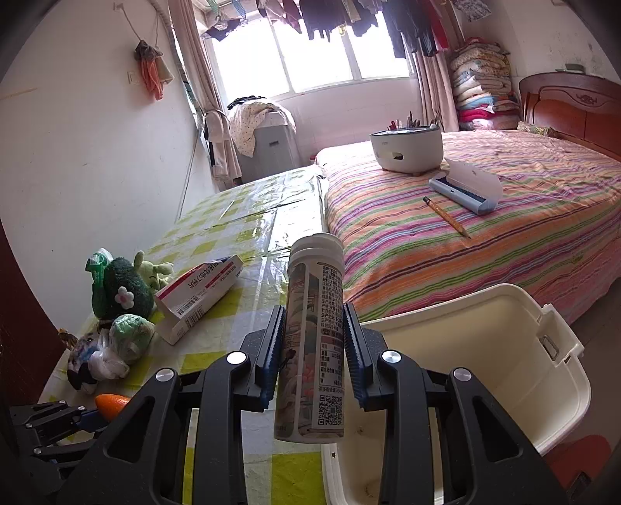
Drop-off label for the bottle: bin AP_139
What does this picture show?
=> A black gripper holds a white-capped bottle in a bedroom, between a table with a green and white checked cover and an open cream-coloured bin, with a striped bed behind.
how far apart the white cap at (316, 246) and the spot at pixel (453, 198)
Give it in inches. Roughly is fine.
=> 14 in
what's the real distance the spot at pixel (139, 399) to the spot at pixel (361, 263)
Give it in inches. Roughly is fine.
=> 12 in
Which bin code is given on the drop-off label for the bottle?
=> AP_139
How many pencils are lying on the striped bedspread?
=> One pencil
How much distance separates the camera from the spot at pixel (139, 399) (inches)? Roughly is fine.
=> 2 in
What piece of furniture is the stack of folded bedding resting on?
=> The stack of folded bedding is on the bed.
